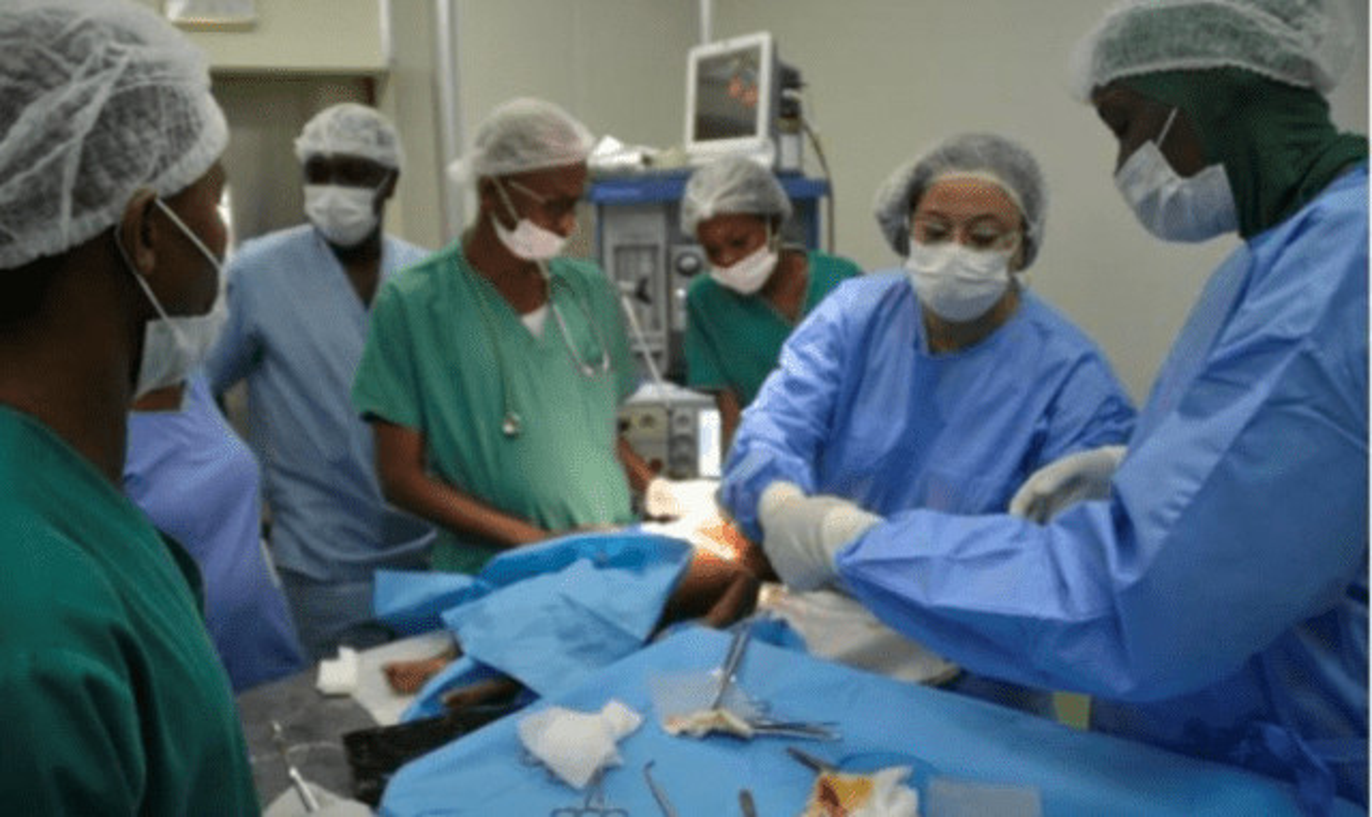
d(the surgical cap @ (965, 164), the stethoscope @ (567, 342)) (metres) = 0.73
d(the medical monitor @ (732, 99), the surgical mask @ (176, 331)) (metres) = 2.44
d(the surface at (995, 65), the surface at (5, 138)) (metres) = 2.92
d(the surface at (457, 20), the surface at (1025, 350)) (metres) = 2.52
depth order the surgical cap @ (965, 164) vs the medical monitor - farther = medical monitor
